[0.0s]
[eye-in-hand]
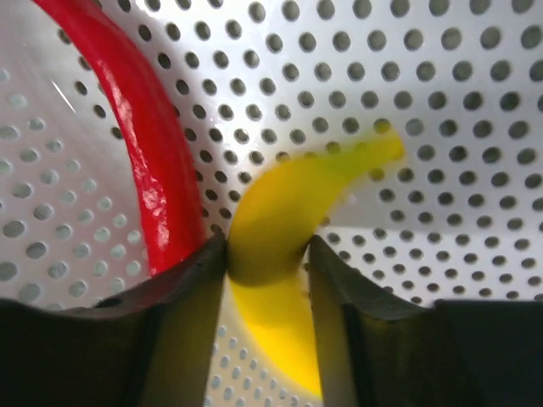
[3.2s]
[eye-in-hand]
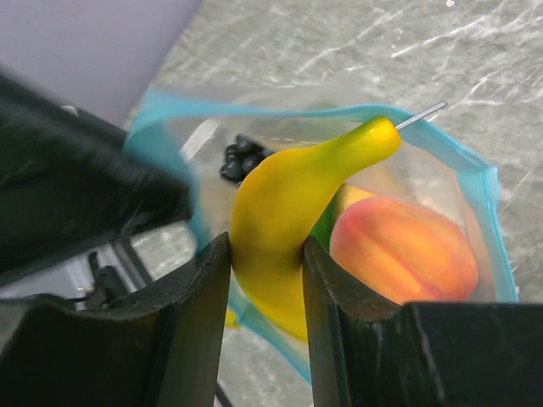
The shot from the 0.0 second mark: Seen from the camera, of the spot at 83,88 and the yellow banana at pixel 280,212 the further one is the spot at 83,88.
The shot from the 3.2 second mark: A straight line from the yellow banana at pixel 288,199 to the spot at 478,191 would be 206 millimeters long.
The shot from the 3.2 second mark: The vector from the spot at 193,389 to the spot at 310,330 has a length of 40 millimeters.
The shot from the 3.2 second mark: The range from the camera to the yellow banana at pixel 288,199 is 124 millimeters.
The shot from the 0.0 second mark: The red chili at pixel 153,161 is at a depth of 128 millimeters.
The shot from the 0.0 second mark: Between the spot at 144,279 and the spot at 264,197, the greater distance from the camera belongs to the spot at 144,279.
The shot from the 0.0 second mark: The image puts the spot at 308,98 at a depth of 132 millimeters.
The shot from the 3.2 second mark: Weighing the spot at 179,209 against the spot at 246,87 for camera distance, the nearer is the spot at 179,209.
